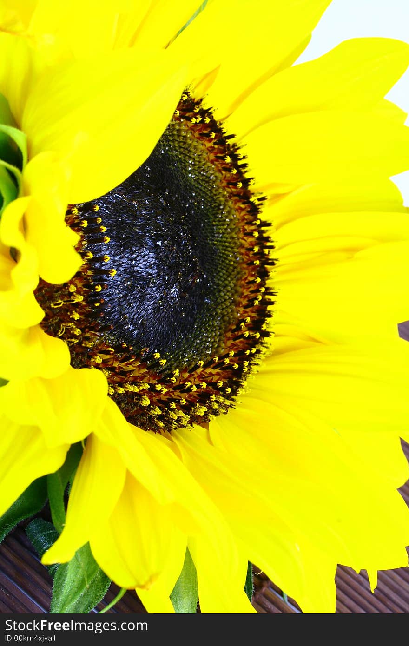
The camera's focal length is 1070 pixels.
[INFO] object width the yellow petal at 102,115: 2.7 centimeters.
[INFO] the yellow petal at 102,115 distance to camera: 23.2 centimeters.
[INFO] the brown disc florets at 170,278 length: 9.1 centimeters.
